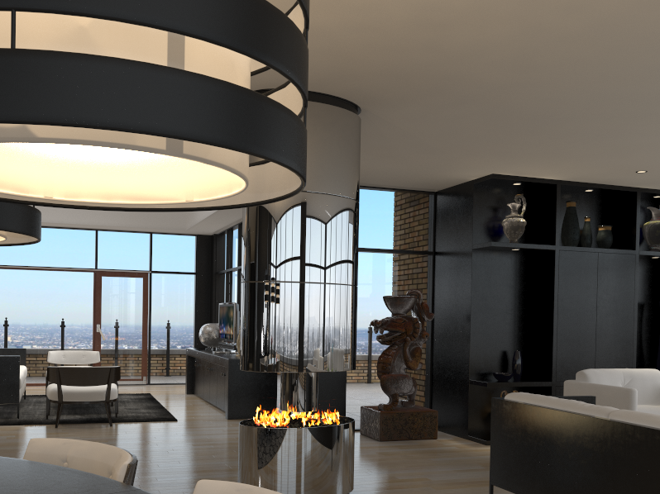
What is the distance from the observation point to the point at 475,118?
552 centimetres

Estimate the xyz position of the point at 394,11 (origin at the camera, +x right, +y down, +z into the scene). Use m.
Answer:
(0.31, -1.12, 3.69)

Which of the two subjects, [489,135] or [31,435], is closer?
[489,135]

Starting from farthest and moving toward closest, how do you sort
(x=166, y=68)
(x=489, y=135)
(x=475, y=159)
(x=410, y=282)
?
(x=410, y=282), (x=475, y=159), (x=489, y=135), (x=166, y=68)

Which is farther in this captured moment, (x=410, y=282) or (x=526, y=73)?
(x=410, y=282)

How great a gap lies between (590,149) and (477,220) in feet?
5.27

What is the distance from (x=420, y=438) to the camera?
24.5ft

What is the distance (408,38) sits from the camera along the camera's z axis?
13.2 ft

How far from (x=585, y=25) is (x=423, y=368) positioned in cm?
522

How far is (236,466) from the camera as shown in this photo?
591cm

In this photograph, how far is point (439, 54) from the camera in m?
4.25

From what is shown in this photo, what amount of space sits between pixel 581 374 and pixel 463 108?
8.72ft

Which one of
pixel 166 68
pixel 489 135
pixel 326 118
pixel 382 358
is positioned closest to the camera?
pixel 166 68

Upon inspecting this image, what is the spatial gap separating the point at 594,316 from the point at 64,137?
778cm

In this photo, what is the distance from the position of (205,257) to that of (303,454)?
29.4 ft

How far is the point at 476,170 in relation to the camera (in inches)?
290

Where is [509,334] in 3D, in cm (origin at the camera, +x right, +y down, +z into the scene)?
(193, 95, 784)

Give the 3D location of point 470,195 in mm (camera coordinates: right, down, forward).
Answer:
(1476, -534, 7868)

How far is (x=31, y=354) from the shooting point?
13.9 m

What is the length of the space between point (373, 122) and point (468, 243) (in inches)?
103

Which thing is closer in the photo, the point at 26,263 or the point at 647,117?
the point at 647,117

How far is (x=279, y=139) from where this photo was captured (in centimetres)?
80

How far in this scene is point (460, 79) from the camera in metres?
4.66
